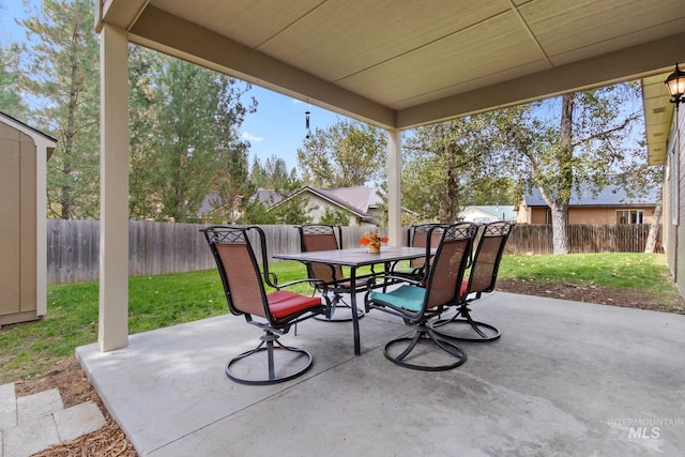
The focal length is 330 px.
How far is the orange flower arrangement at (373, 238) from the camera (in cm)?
341.2
